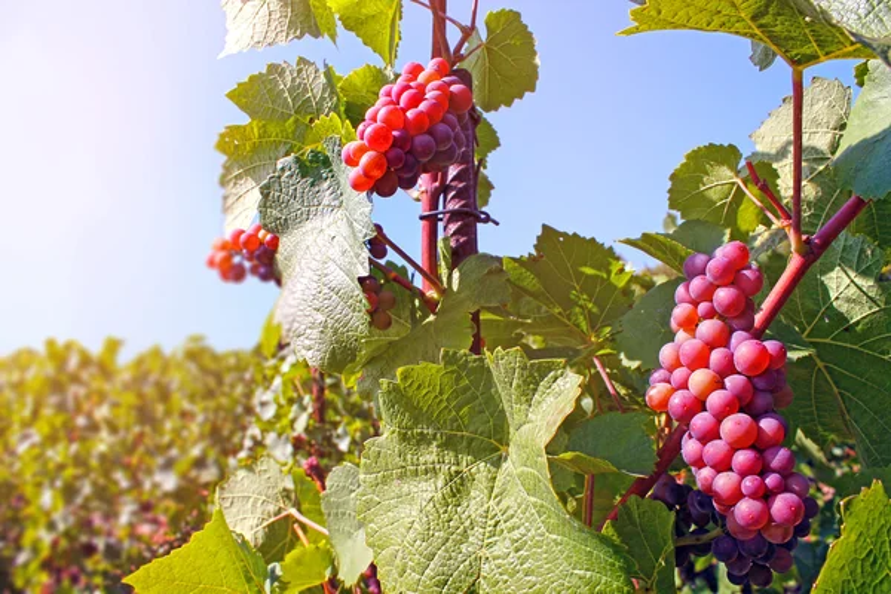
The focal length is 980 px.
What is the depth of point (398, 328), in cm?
62.9
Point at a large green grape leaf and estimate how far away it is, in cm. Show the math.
Location: (320, 257)
Edges: (311, 153), (331, 370)
Span in the image = sqrt((331 - 311)^2 + (370 - 153)^2) = 218 px
Actual span: about 12.3 cm
Depth = focal length * actual span / span in the image = 980 * 12.3 / 218 = 55.3 cm
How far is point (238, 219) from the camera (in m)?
0.732
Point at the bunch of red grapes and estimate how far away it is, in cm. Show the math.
Location: (732, 415)
Edges: (700, 254), (768, 584)
Span in the image = sqrt((768 - 700)^2 + (584 - 254)^2) = 337 px
Actual span: about 17.1 cm
Depth = focal length * actual span / span in the image = 980 * 17.1 / 337 = 49.7 cm
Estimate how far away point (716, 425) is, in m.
0.497
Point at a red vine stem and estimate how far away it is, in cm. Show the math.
Location: (796, 158)
Edges: (796, 253), (798, 69)
Span in the image = sqrt((798 - 796)^2 + (253 - 69)^2) = 184 px
Actual span: about 9.9 cm
Depth = focal length * actual span / span in the image = 980 * 9.9 / 184 = 52.7 cm
